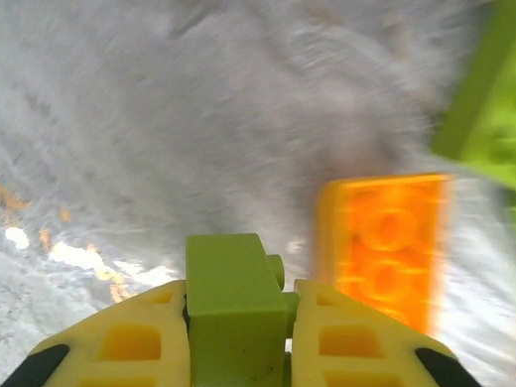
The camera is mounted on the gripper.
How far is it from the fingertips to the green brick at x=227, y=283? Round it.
It's 2 centimeters.
